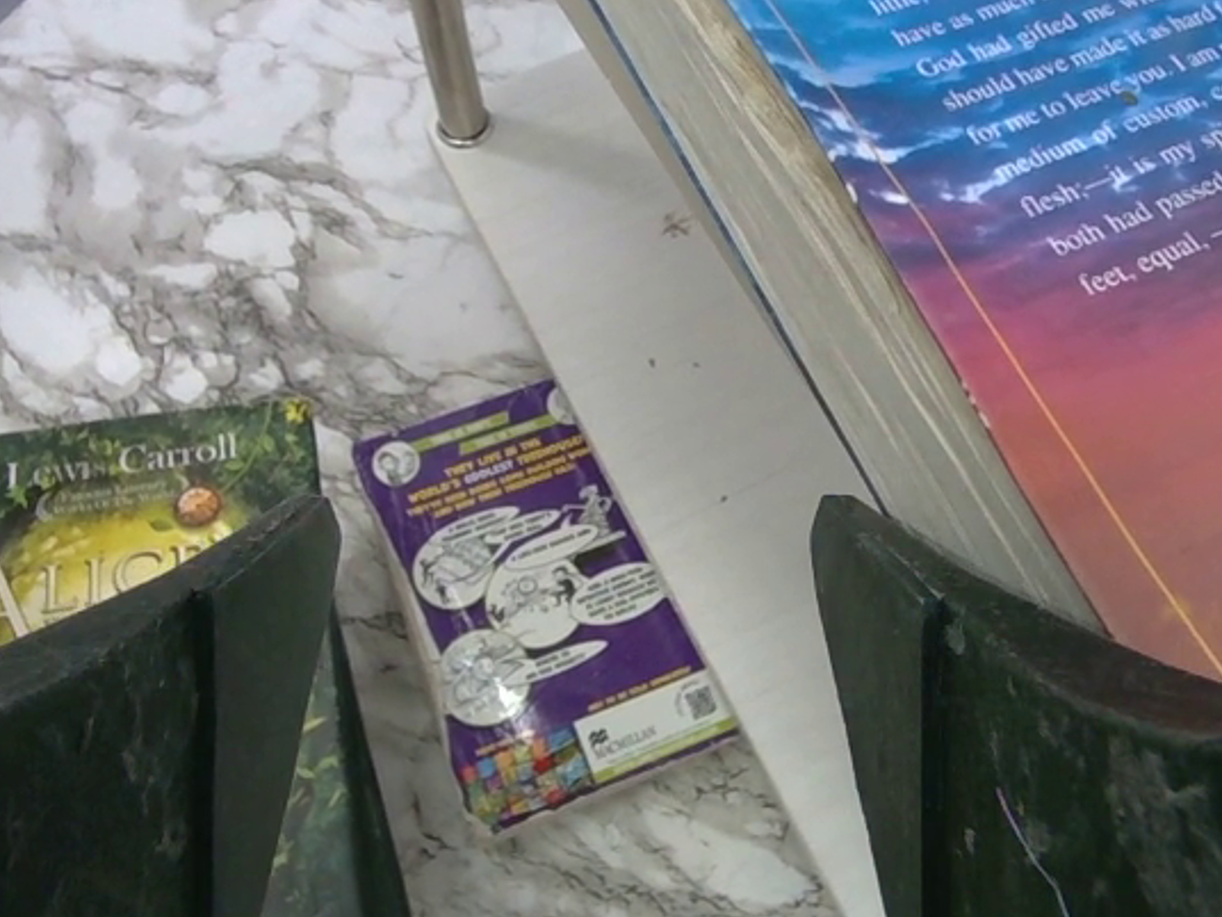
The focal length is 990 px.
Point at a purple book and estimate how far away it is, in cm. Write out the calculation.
Location: (575, 692)
Edges: (456, 410), (609, 784)
Apparent size = √((609 − 456)² + (784 − 410)²) = 404 px
Real size ≈ 19.3 cm
Distance = focal length × real size ÷ apparent size = 990 × 19.3 ÷ 404 = 47.3 cm
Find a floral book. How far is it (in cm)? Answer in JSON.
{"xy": [53, 514], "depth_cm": 36.7}
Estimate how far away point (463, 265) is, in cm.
57.2
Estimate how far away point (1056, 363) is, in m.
0.11
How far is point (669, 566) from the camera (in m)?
0.43
